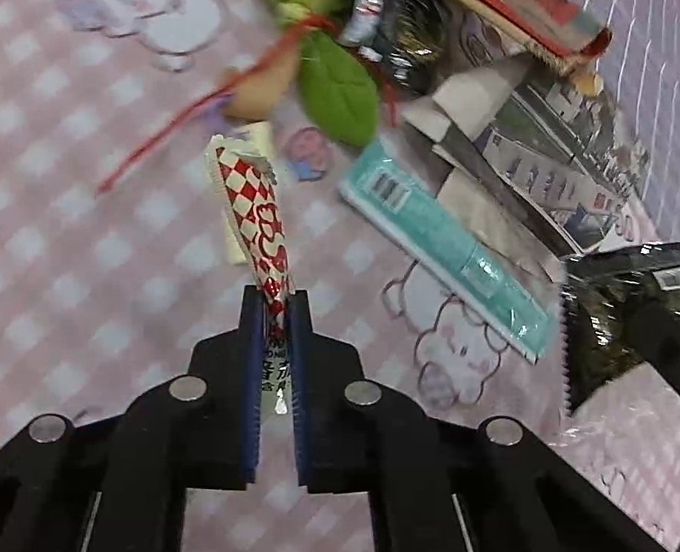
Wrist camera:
[request] What's the camera depth reading for the red-and-white checked wrapper at (x=255, y=224)? Use a full sentence.
[reply] Seen from the camera, the red-and-white checked wrapper at (x=255, y=224) lies at a depth of 117 millimeters.
[request] How far is pixel (x=508, y=134) from me, looking through this camera? Tell me briefly.
[reply] Pixel (x=508, y=134) has a depth from the camera of 216 millimeters.
[request] Is pixel (x=305, y=543) or is the teal box at (x=444, y=243) the farther one from the camera? Use a full sentence.
[reply] Measured from the camera, the farther of pixel (x=305, y=543) and the teal box at (x=444, y=243) is the teal box at (x=444, y=243).
[request] In the actual world, the teal box at (x=444, y=243) is how far from the newspaper at (x=556, y=155)? Use a full sentence.
[reply] Going straight from the teal box at (x=444, y=243) to the newspaper at (x=556, y=155) covers 79 millimeters.
